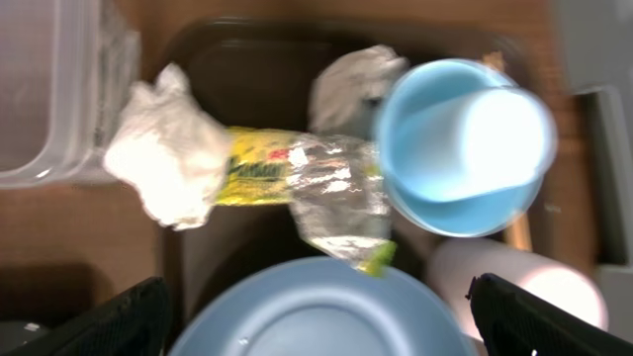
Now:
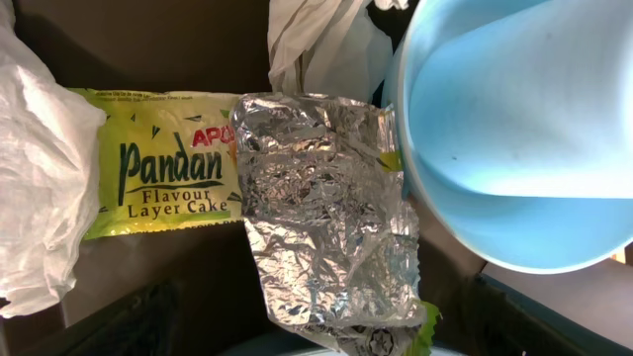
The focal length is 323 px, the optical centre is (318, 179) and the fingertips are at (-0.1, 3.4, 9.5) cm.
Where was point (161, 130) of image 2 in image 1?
[254, 148]
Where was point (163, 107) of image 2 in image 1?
[257, 136]
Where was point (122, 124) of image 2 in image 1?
[233, 144]
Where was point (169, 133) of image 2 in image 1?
[258, 151]
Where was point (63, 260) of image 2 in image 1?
[206, 205]
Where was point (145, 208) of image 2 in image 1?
[239, 190]
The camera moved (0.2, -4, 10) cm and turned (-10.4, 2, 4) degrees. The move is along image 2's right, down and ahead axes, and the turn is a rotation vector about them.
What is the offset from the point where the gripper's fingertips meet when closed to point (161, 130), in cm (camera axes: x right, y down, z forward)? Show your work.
Same point in image 1: (254, 148)
Lens distortion: small
Without the rotation = (254, 148) rotated by (10.4, -2, -4) degrees = (236, 92)
Parallax in x = 236 − 161 = 75 px
Pixels from centre = 236 − 318 = -82 px
Depth = (focal length × move right − pixels from centre × move ahead) ÷ parallax = (323 × 0.2 − (-82) × 10) ÷ 75 = (64.6 − (-820)) ÷ 75 = 884.6 ÷ 75 = 11.8 cm
Right of the camera = (x − centre x) × depth ÷ focal length = (161 − 318) × 11.8 ÷ 323 = -5.7 cm
Down from the camera = (y − centre y) × depth ÷ focal length = (130 − 179) × 11.8 ÷ 323 = -1.8 cm
Offset = (right, down, depth) − fingertips = (-5.7, -1.8, 11.8) − (-0.1, 3.4, 9.5) = (-5.6, -5.2, 2.3) cm
Would the fingertips close on that exact spot? no
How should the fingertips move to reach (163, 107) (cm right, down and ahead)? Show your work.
Same point in image 1: (257, 136)
Lens distortion: small
Without the rotation = (257, 136) rotated by (10.4, -2, -4) degrees = (237, 79)
Parallax in x = 237 − 163 = 74 px
Pixels from centre = 237 − 318 = -81 px
Depth = (focal length × move right − pixels from centre × move ahead) ÷ parallax = (323 × 0.2 − (-81) × 10) ÷ 74 = (64.6 − (-810)) ÷ 74 = 874.6 ÷ 74 = 11.8 cm
Right of the camera = (x − centre x) × depth ÷ focal length = (163 − 318) × 11.8 ÷ 323 = -5.7 cm
Down from the camera = (y − centre y) × depth ÷ focal length = (107 − 179) × 11.8 ÷ 323 = -2.6 cm
Offset = (right, down, depth) − fingertips = (-5.7, -2.6, 11.8) − (-0.1, 3.4, 9.5) = (-5.6, -6.0, 2.3) cm
Would the fingertips close on that exact spot? no
